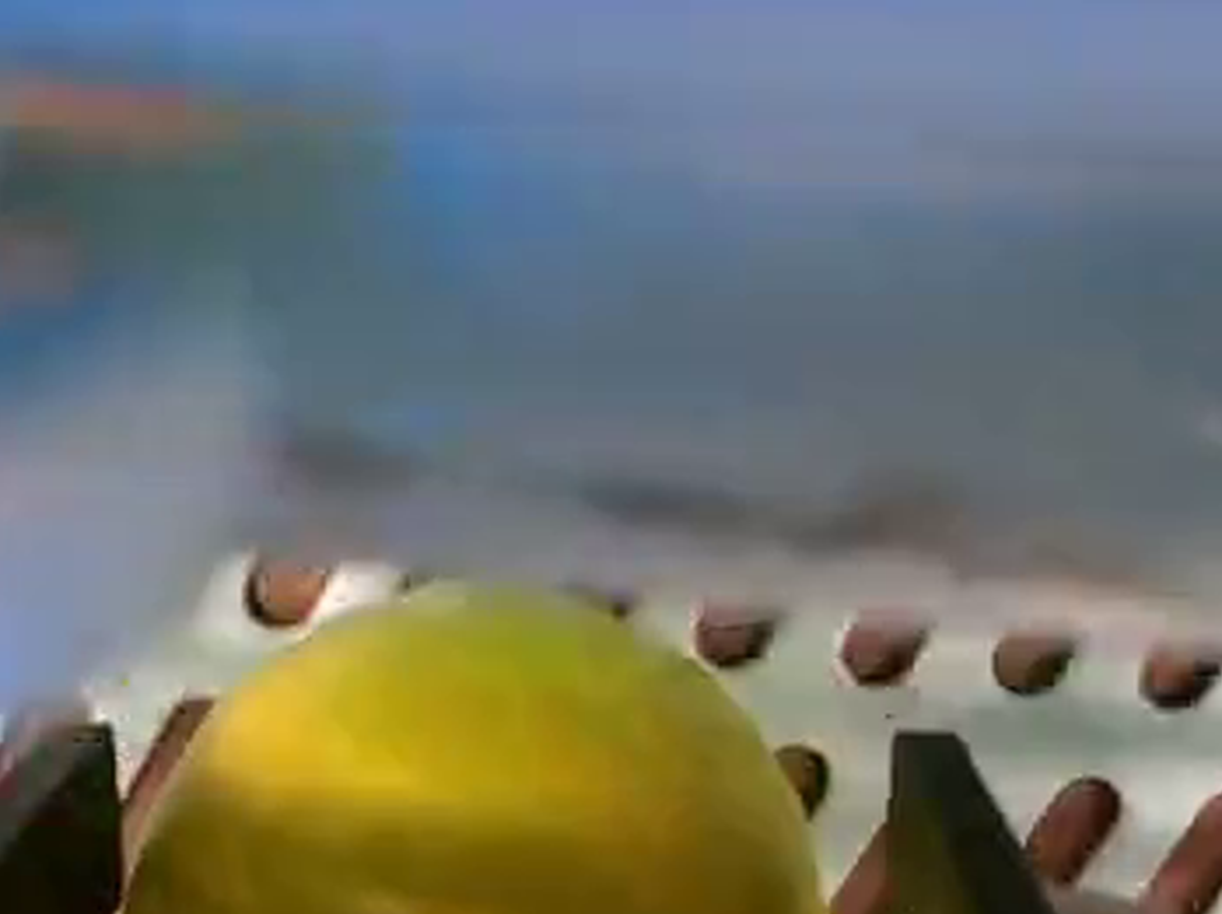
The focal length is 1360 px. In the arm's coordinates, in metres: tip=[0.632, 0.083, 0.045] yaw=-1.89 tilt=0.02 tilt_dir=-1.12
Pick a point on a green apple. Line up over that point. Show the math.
Green apple: at (470, 877)
Where the gripper would land: (512, 754)
Gap right in the image ≈ -0.002 m
Gap up in the image ≈ 0.003 m
Image right, in the arm's axes = (cos(yaw), sin(yaw)) = (cos(-1.89), sin(-1.89)) = (-0.314, -0.949)
Image up, in the arm's axes = (-sin(yaw), cos(yaw)) = (0.949, -0.314)
Move = gap right × image right + gap up × image up = -0.002 × (-0.314, -0.949) + 0.003 × (0.949, -0.314) = (0.003, 0.001) m
New position = tip + move = (0.632, 0.083) + (0.003, 0.001) = (0.635, 0.084) m
Distance to move = √(0.003² + 0.001²) = 0.003 m
Already lined up (within 0.02 m)? 0.003 < 0.02, so yes
